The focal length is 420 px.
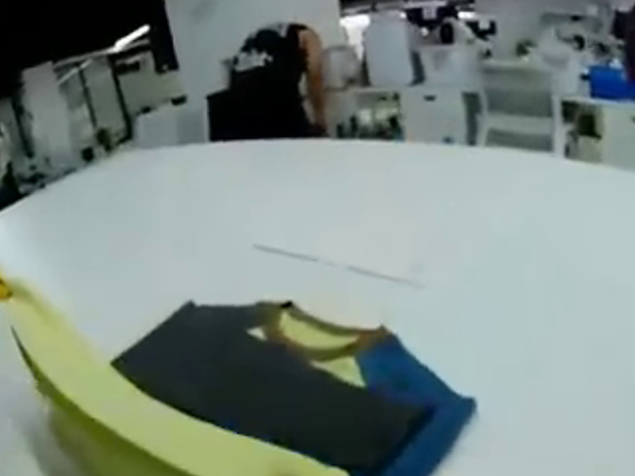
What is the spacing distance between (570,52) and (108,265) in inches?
88.46

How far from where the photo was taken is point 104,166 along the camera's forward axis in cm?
169.5

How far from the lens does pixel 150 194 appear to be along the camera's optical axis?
104.1 centimetres

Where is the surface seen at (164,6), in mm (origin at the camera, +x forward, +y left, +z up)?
(3467, 1421, 2292)

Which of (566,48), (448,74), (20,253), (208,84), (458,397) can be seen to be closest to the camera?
(458,397)

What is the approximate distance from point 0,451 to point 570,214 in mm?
810

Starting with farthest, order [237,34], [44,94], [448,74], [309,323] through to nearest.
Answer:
1. [44,94]
2. [237,34]
3. [448,74]
4. [309,323]

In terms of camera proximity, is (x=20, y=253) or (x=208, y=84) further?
(x=208, y=84)

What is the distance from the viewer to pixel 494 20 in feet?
16.434

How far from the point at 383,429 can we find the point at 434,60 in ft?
7.845

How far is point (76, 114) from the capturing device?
4.572m

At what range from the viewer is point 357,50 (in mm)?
2671

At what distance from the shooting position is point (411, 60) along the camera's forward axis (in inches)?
92.59

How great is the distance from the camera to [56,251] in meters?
0.806

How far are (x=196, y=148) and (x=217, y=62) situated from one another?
205.6 centimetres

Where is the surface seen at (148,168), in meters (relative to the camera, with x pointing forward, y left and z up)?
(1.367, 0.579, 0.252)

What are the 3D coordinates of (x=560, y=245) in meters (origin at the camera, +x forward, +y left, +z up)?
(0.499, -0.325, -0.002)

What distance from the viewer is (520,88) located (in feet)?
6.330

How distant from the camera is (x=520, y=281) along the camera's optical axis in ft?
1.450

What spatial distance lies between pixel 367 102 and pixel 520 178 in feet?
6.971

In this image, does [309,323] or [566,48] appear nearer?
[309,323]

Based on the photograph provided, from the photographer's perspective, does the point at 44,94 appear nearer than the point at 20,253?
No

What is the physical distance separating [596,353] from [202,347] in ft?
1.270
